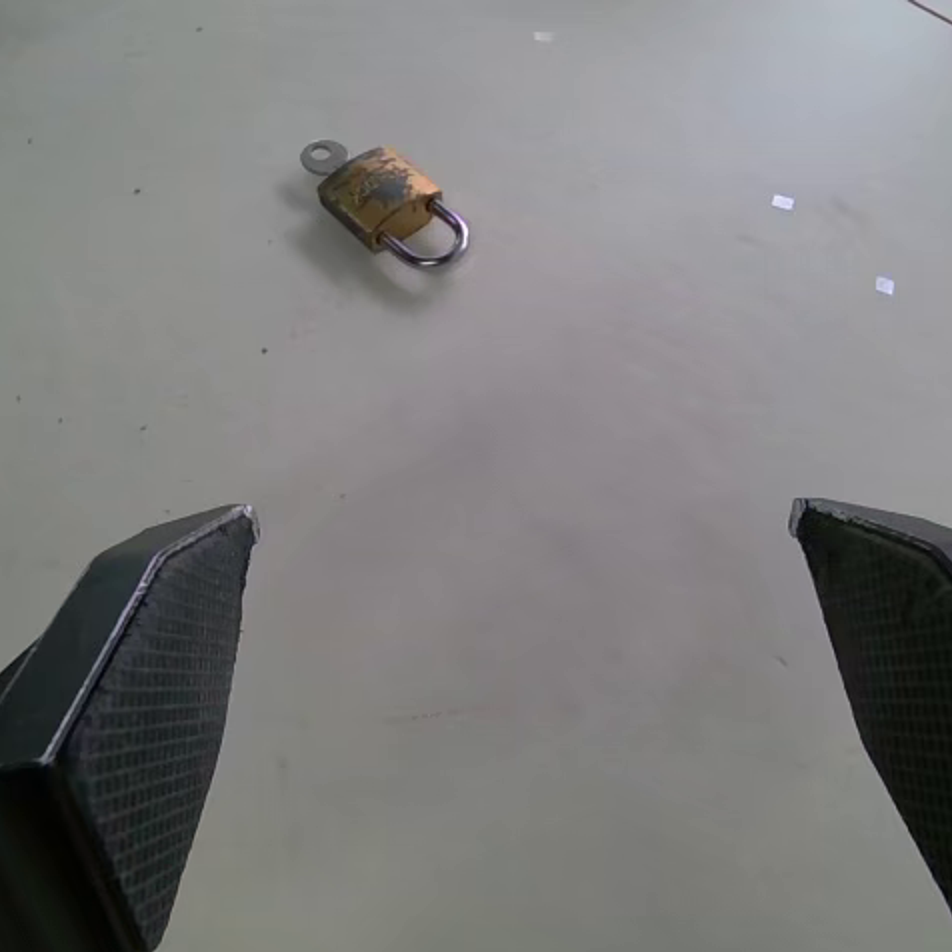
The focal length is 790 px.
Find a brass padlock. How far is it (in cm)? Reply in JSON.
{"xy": [377, 191], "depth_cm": 20.0}
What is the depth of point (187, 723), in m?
0.07
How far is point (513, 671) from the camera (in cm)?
13.6
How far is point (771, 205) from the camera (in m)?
0.20
